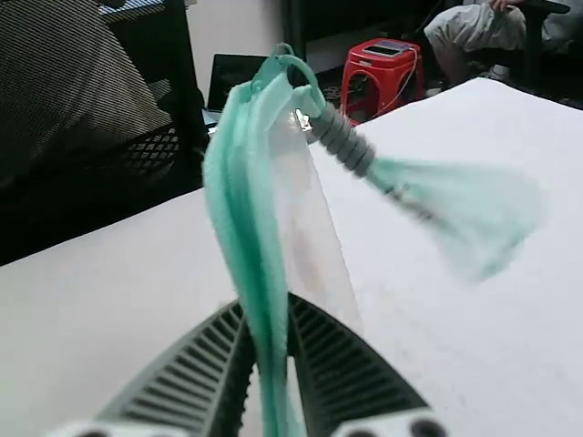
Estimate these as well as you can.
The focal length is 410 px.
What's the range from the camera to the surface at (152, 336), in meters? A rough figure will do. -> Looks like 0.34 meters.
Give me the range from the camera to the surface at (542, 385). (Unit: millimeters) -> Estimated at 276 millimeters.
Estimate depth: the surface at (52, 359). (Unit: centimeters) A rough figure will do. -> 33 centimeters.
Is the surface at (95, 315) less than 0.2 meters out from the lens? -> Nope
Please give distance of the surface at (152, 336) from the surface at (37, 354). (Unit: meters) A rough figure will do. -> My estimate is 0.09 meters.
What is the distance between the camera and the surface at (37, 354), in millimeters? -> It's about 335 millimeters away.
